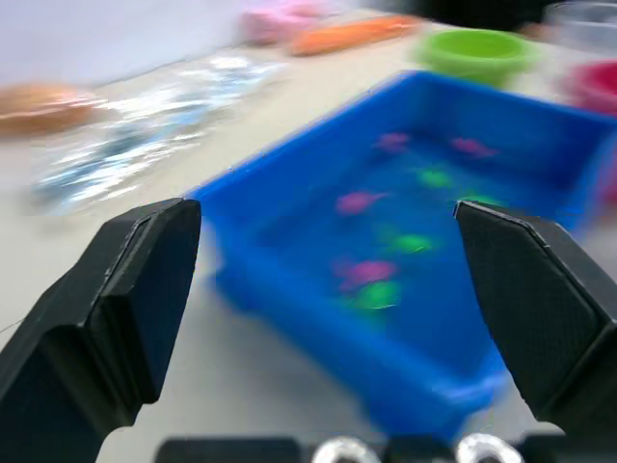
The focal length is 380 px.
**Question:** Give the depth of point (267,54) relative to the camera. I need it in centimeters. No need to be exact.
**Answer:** 66 centimeters.

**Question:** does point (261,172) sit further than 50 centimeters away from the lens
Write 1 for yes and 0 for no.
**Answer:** 0

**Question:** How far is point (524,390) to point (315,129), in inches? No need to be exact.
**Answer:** 10 inches.

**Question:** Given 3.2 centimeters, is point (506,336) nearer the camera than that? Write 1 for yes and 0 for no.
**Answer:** 0

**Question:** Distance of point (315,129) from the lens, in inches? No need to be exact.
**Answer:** 12 inches.

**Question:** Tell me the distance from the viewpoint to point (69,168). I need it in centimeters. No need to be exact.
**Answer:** 40 centimeters.

